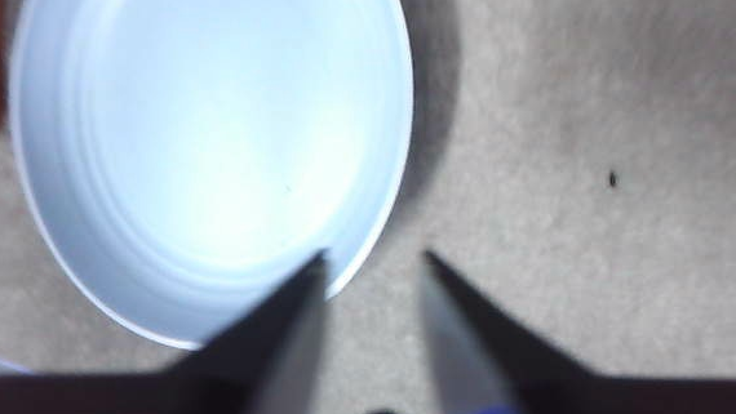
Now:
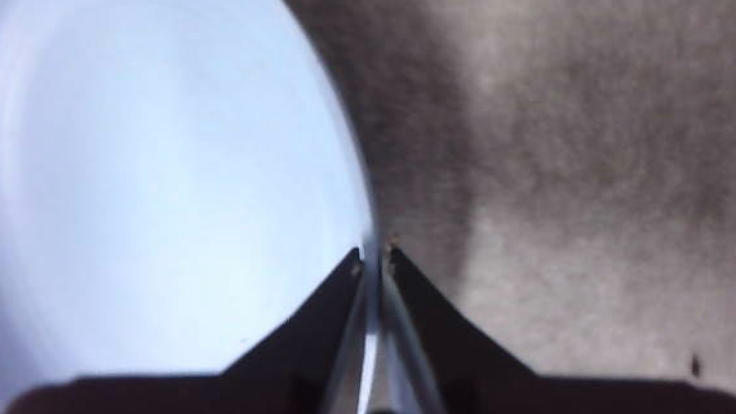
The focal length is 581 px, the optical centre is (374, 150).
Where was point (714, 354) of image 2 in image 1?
[625, 168]
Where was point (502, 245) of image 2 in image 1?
[477, 108]
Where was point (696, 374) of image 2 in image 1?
[613, 185]
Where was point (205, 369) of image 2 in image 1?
[250, 228]
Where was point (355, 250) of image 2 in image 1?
on the gripper
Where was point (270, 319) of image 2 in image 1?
[303, 180]
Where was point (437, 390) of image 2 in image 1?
on the gripper
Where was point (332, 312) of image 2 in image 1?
on the gripper
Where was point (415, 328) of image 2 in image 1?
on the gripper
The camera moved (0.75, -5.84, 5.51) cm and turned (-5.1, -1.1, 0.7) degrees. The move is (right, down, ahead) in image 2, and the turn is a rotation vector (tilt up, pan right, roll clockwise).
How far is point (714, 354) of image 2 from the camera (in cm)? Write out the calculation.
In image 1: (625, 168)
Lens distortion: small
Corrected for the turn = (625, 168) rotated by (5.1, 1.1, -0.7) degrees = (639, 113)
Parallax in y = 113 - 354 = -241 px
Pixels from centre = 113 - 150 = -37 px
Depth = (focal length * move down - pixels from centre * move ahead) / parallax = (581 * (-5.84) - (-37) * 5.51) / (-241) = (-3393.04 - (-203.87)) / (-241) = -3189.17 / (-241) = 13.2 cm
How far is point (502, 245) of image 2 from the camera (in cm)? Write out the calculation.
In image 1: (477, 108)
Lens distortion: small
Corrected for the turn = (477, 108) rotated by (5.1, 1.1, -0.7) degrees = (489, 54)
Parallax in y = 54 - 245 = -191 px
Pixels from centre = 54 - 150 = -96 px
Depth = (focal length * move down - pixels from centre * move ahead) / parallax = (581 * (-5.84) - (-96) * 5.51) / (-191) = (-3393.04 - (-528.96)) / (-191) = -2864.08 / (-191) = 15.0 cm
